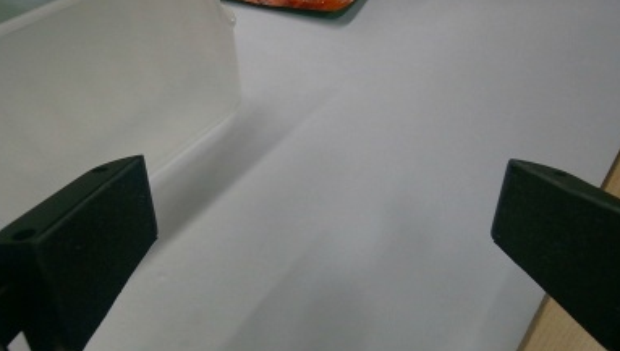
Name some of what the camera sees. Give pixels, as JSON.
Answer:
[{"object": "clear plastic box", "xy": [78, 97]}]

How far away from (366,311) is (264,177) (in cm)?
8.1

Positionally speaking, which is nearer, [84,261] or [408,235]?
[84,261]

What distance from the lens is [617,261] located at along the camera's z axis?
0.204 feet

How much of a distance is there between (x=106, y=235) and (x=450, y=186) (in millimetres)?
147

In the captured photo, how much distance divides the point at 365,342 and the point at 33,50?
150 millimetres

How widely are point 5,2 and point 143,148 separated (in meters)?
0.16

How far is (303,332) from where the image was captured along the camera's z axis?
133 mm

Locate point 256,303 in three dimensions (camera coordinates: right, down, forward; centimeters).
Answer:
(-2.2, 5.2, 14.1)

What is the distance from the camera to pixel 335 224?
160 mm

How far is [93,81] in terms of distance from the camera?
5.07 inches

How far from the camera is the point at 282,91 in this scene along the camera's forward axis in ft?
0.71

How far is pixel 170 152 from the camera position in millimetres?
184

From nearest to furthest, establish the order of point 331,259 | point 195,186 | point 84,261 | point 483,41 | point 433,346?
point 84,261 < point 433,346 < point 331,259 < point 195,186 < point 483,41

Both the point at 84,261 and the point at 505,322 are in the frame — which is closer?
the point at 84,261

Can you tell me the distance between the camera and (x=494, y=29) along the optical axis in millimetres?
246

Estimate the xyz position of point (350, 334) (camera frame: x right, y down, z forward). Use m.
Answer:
(0.015, 0.060, 0.132)

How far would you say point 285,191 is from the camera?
0.17 metres
